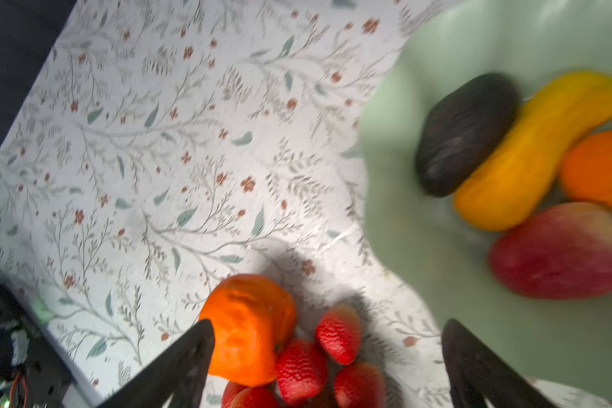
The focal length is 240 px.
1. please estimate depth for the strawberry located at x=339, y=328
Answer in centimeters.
18.0 cm
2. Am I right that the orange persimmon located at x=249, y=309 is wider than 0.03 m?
Yes
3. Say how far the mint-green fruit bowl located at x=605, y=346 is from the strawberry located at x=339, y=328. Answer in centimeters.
14.6 cm
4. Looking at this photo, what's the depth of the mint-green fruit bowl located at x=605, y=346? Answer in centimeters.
12.0 cm
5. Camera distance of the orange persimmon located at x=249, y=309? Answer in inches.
6.6 in
